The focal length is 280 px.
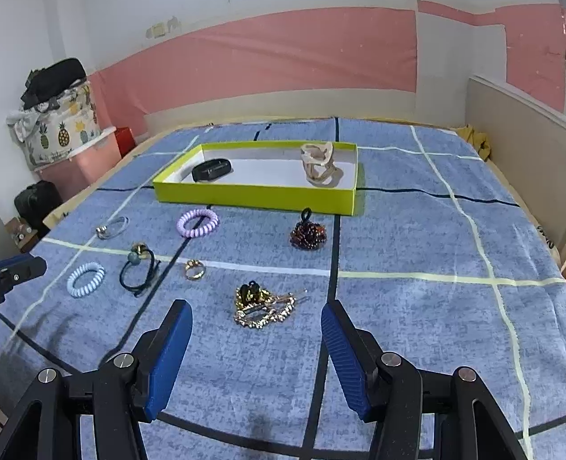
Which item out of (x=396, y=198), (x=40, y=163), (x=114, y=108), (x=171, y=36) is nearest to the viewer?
(x=396, y=198)

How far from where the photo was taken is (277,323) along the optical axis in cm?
20.7

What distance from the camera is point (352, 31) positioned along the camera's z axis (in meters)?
1.11

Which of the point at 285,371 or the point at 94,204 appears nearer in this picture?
the point at 285,371

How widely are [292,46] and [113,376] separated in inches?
61.10

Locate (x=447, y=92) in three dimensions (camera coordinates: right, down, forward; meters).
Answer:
(0.896, -0.727, 1.147)

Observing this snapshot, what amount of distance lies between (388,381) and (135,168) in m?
0.59

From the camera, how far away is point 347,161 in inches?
16.54

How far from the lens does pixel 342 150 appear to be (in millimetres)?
415

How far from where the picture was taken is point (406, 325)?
19.2 centimetres

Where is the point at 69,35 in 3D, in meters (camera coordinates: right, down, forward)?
(-1.428, -1.401, 1.107)

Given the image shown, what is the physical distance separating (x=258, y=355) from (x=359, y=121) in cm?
53.3

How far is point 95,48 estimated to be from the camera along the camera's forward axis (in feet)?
4.38

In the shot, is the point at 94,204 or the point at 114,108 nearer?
the point at 94,204

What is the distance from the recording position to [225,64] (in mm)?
1356

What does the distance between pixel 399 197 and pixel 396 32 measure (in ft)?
4.17

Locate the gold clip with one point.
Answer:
[263, 306]

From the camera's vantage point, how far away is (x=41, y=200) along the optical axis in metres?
1.08
